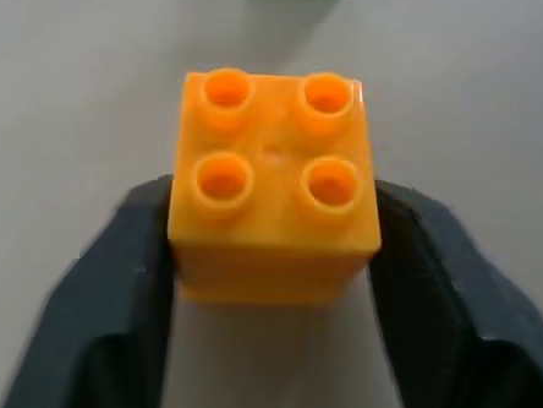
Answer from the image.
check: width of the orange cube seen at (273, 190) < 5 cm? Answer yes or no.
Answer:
Yes.
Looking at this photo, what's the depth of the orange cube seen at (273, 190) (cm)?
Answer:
The orange cube seen at (273, 190) appears at a camera distance of 7.8 cm.
